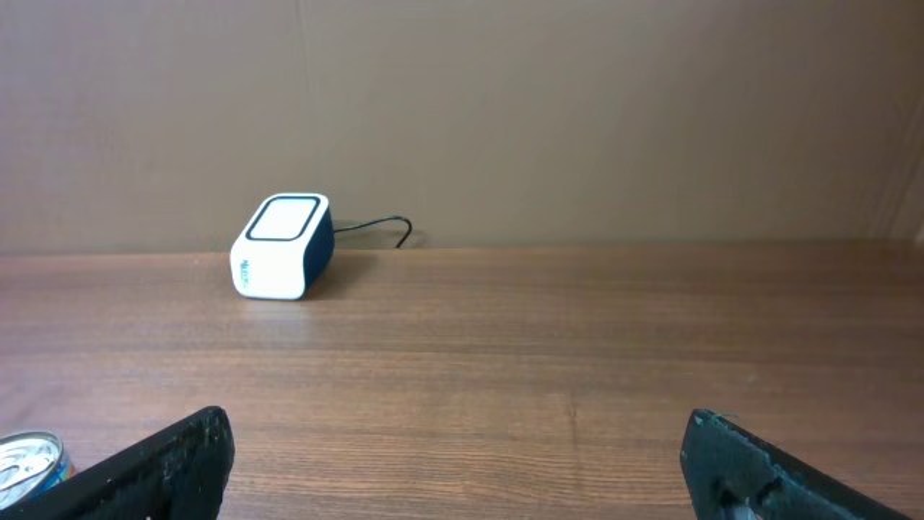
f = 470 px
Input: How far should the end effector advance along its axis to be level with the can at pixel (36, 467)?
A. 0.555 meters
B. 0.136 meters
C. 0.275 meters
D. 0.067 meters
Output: B
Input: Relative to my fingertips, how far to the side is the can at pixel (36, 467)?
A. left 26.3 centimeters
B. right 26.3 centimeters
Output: A
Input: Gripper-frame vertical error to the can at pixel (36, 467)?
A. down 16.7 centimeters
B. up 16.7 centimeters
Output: A
